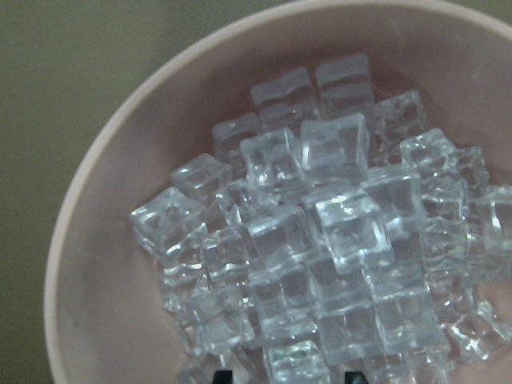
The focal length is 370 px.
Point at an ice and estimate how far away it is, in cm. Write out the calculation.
Location: (285, 100)
Endpoints: (258, 115), (314, 94)
Apparent size = sqrt((314 - 258)^2 + (115 - 94)^2) = 60 px
Real size ≈ 2.4 cm
Depth = focal length * real size / apparent size = 370 * 2.4 / 60 = 14.8 cm
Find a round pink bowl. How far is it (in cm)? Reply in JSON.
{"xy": [109, 332], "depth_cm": 14.3}
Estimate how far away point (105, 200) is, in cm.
12.7
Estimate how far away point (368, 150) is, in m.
0.154
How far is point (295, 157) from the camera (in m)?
0.146
